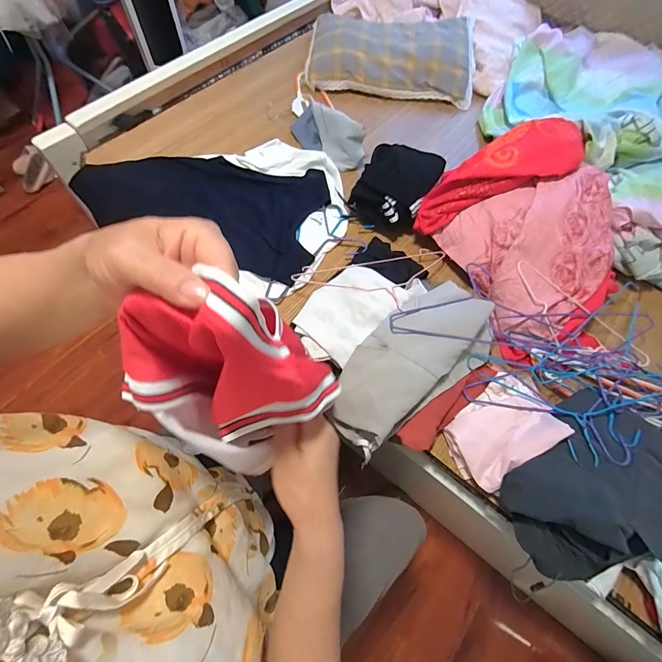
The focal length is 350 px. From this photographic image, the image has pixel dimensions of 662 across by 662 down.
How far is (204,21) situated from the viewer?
1.76 meters

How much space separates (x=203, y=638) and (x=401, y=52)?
1.40m

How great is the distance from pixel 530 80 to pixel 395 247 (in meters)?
0.79

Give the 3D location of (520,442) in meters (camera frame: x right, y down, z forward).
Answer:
(0.332, 0.196, 0.615)

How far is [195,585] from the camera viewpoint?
0.896ft

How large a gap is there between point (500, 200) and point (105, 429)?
85.8 cm

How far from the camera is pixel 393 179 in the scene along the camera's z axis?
858 millimetres

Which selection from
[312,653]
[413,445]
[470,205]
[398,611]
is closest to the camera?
[312,653]

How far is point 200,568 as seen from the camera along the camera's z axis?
0.28m

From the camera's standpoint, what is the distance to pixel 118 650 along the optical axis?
217mm

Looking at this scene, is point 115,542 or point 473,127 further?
point 473,127

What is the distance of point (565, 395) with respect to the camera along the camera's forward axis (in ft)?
2.32

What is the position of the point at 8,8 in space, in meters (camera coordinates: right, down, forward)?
(-0.996, -0.996, 1.083)

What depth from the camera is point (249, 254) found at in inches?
32.21

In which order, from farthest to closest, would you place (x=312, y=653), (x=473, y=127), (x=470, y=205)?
1. (x=473, y=127)
2. (x=470, y=205)
3. (x=312, y=653)

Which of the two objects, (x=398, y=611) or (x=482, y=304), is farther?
(x=398, y=611)

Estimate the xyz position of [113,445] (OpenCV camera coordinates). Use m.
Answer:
(-0.190, 0.100, 0.306)

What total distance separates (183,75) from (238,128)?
0.23 meters

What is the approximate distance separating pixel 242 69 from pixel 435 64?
612mm

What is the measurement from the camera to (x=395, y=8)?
1.25 m

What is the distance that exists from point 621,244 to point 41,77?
2.10 meters

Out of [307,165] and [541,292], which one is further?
[307,165]

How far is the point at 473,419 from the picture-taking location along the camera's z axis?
65.9cm
